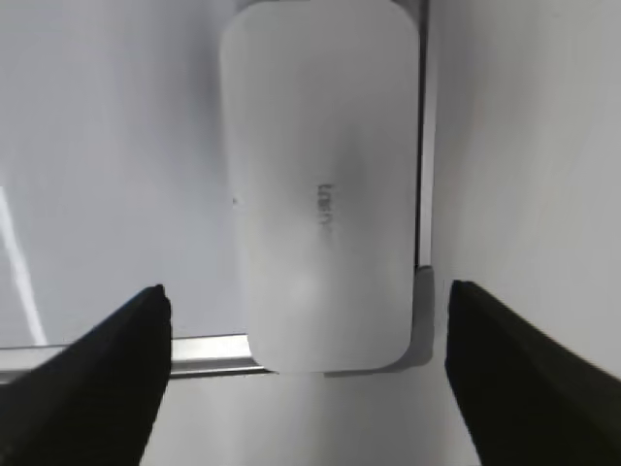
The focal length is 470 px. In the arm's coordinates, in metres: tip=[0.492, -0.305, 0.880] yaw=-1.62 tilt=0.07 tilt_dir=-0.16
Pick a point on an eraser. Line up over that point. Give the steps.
Eraser: pixel (320, 185)
Spot straight below the gripper: (304, 239)
Offset right in the image ≈ 0.005 m
Offset up in the image ≈ 0.019 m
Image right, in the arm's axes = (cos(yaw), sin(yaw)) = (cos(-1.62), sin(-1.62)) = (-0.049, -0.999)
Image up, in the arm's axes = (-sin(yaw), cos(yaw)) = (0.999, -0.049)
Move = offset right * image right + offset up * image up = 0.005 * (-0.049, -0.999) + 0.019 * (0.999, -0.049) = (0.019, -0.006) m
New position = tip + move = (0.492, -0.305) + (0.019, -0.006) = (0.511, -0.311) m
Distance to move = sqrt(0.019^2 + (-0.006)^2) = 0.01992 m
Lined up to begin with (within 0.02 m)? 0.01992 < 0.02, so yes
